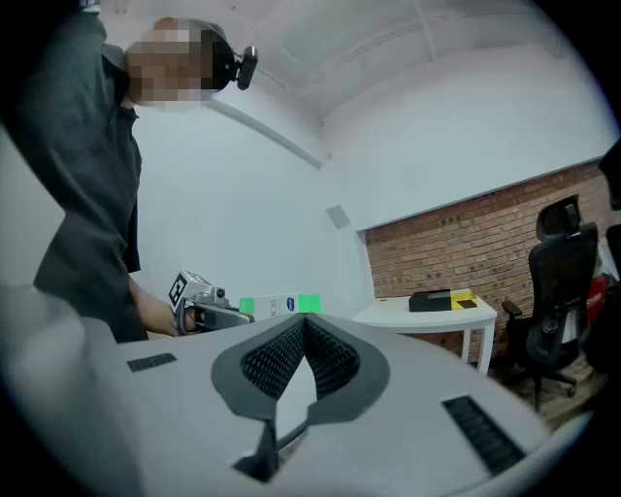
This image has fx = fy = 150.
**Question:** Check which of the spot at pixel x=389, y=258 and the spot at pixel x=235, y=241 is farther from the camera.
1: the spot at pixel x=235, y=241
2: the spot at pixel x=389, y=258
**Answer:** 2

**Question:** Tell me the distance from the viewpoint to the bandage box located at x=280, y=305.
1: 96 mm
2: 202 mm
**Answer:** 2

**Question:** Guess how far the table located at x=428, y=316 is from the lens.
1: 616 mm
2: 921 mm
**Answer:** 1

